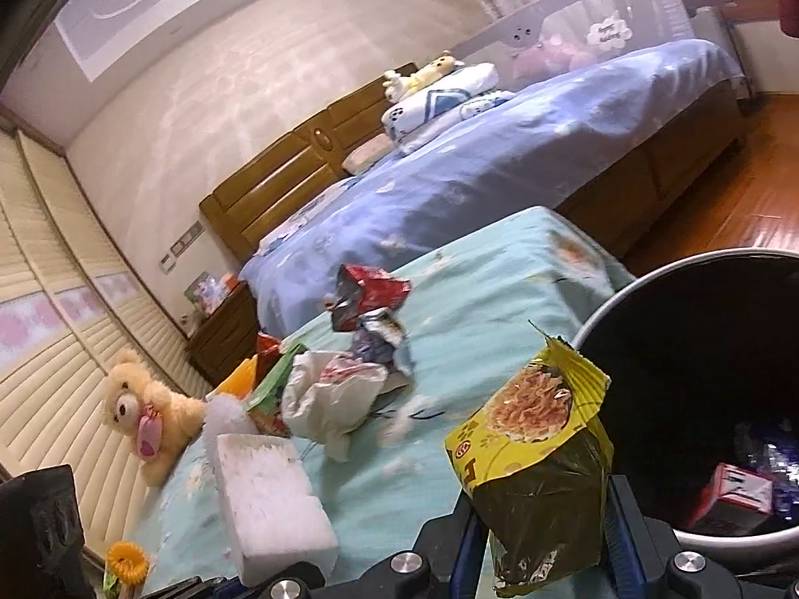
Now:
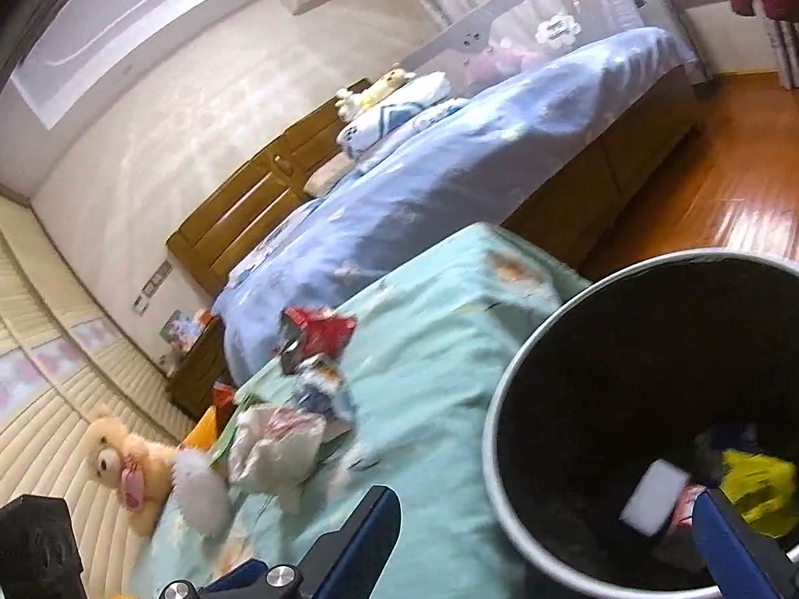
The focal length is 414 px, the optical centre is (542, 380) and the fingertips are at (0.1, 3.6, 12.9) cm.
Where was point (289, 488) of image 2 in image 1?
[337, 436]
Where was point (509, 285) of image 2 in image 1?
[570, 265]
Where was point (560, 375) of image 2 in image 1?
[623, 349]
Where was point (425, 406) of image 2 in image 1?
[496, 362]
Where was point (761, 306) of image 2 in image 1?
out of view
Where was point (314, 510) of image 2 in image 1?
[364, 459]
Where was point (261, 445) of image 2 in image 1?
[319, 387]
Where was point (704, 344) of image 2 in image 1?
[754, 336]
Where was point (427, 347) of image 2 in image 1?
[494, 311]
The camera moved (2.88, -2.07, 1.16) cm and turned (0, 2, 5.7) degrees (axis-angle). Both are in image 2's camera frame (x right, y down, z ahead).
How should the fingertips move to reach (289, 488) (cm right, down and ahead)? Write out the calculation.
Match in image 1: (337, 436)
Lens distortion: too large to triangulate
Estimated depth ≈ 22.3 cm
Right of the camera ≈ -16.2 cm
Down from the camera ≈ 7.0 cm
Offset = (right, down, depth) − fingertips = (-16.2, 7.0, 22.3) − (0.1, 3.6, 12.9) = (-16.3, 3.4, 9.4) cm
Is that point where the fingertips would close? no
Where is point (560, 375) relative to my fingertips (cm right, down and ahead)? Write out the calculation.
Match in image 1: (623, 349)
Lens distortion: small
With the camera's turn undone = (623, 349) rotated by (0, -2, -5.7) degrees = (605, 342)
Parallax in x = 605 − 560 = 45 px
Pixels from centre = 605 − 542 = 63 px
Depth = (focal length × move right − pixels from centre × move ahead) / parallax = (414 × 2.88 − 63 × 1.16) / 45 = (1192.32 − 73.08) / 45 = 1119.24 / 45 = 24.9 cm
Right of the camera = (x − centre x) × depth / focal length = (560 − 542) × 24.9 / 414 = 1.1 cm
Down from the camera = (y − centre y) × depth / focal length = (375 − 380) × 24.9 / 414 = -0.3 cm
Offset = (right, down, depth) − fingertips = (1.1, -0.3, 24.9) − (0.1, 3.6, 12.9) = (1.0, -3.9, 12.0) cm
Is that point where the fingertips would close? no
